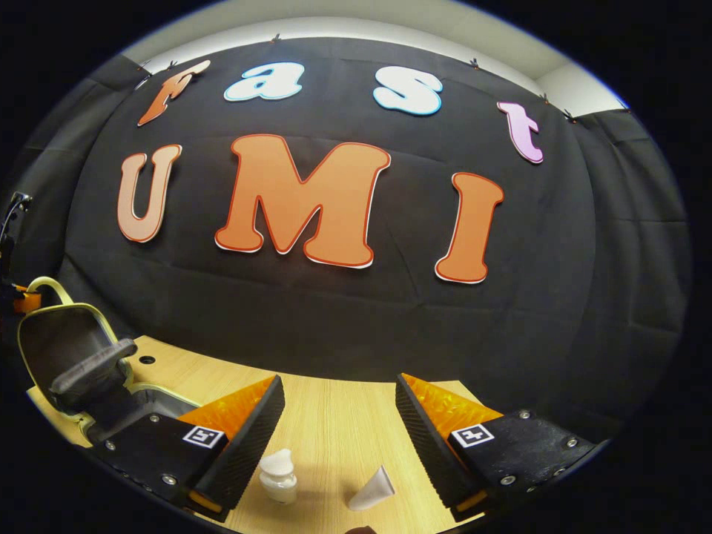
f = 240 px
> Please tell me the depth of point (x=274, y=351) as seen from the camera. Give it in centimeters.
~54.1 centimeters
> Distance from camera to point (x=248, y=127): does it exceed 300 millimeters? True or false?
true
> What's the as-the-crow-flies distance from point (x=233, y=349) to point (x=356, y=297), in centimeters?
~36.6 centimeters
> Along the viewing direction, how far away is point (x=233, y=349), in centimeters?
~53.6 centimeters
